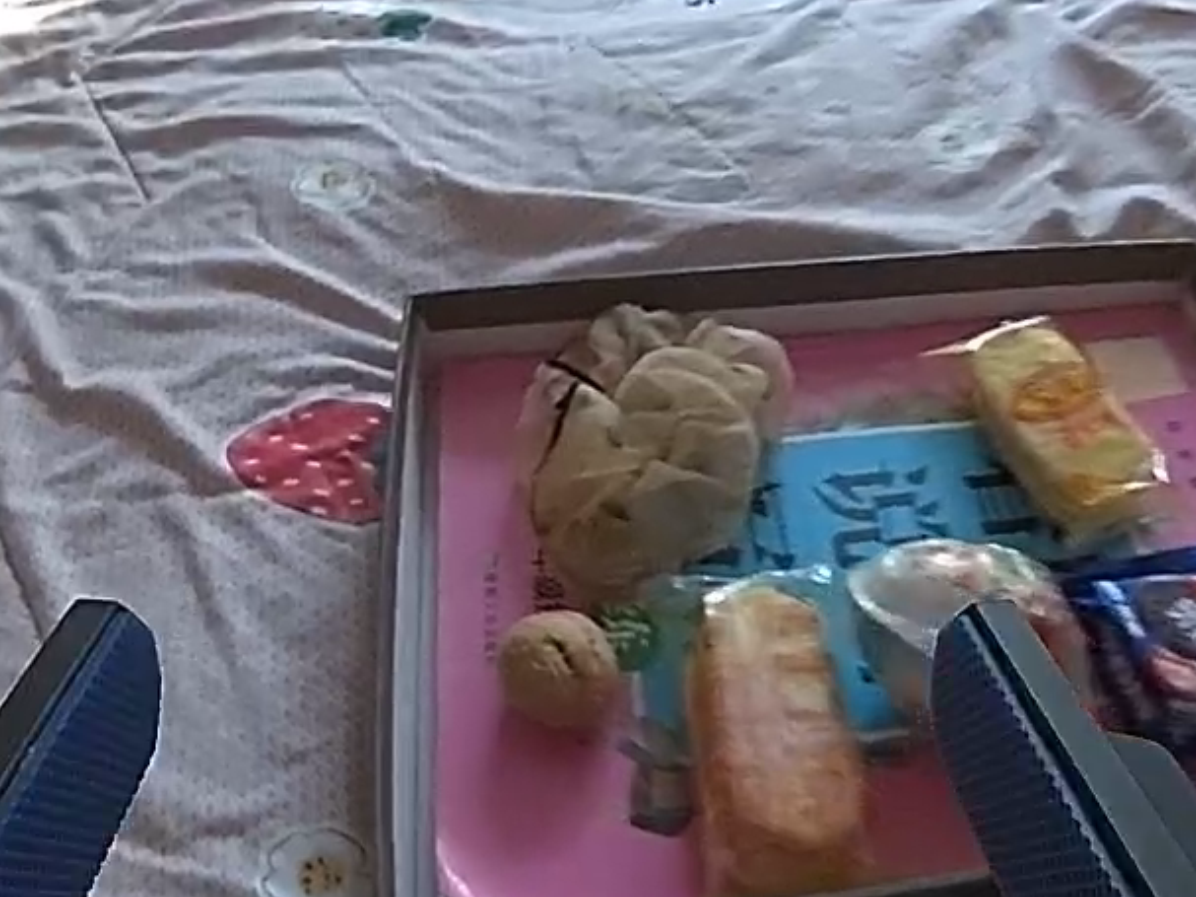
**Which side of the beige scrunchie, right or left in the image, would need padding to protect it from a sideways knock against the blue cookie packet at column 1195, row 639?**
right

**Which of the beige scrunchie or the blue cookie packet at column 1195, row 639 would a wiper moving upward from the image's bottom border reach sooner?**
the blue cookie packet

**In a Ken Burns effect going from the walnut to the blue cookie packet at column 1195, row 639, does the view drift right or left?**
right

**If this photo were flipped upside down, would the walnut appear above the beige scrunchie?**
yes

